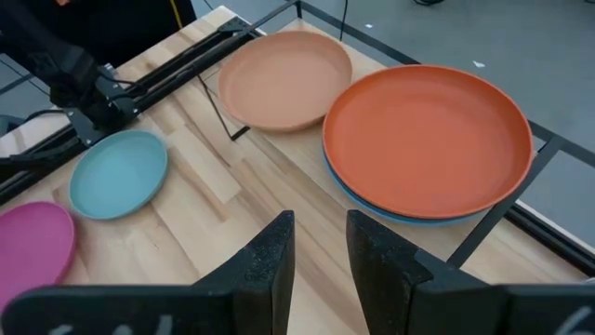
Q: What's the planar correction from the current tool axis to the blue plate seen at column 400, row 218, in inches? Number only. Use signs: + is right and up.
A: 3.4, -3.3
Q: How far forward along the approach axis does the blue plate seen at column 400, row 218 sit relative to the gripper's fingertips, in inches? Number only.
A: 5.9
